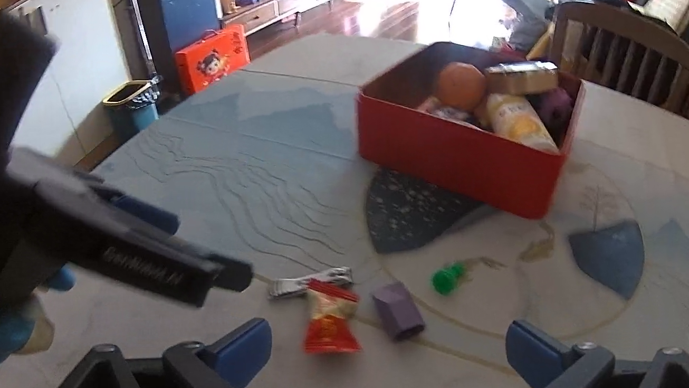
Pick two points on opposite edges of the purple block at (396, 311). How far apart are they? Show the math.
True span ≈ 2.3 cm
Edges: (380, 319), (414, 303)
Span in pixels = √((414 − 380)² + (319 − 303)²) = 38 px
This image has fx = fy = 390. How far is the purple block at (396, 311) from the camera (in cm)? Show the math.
Depth = focal length × true span / span in pixels = 390 × 2.3 / 38 = 23.6 cm
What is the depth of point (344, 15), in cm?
315.3
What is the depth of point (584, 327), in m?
0.23
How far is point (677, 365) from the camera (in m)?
0.07
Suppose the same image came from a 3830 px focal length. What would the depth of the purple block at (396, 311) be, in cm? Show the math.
Depth = focal length × true span / span in pixels = 3830 × 2.3 / 38 = 231.8 cm
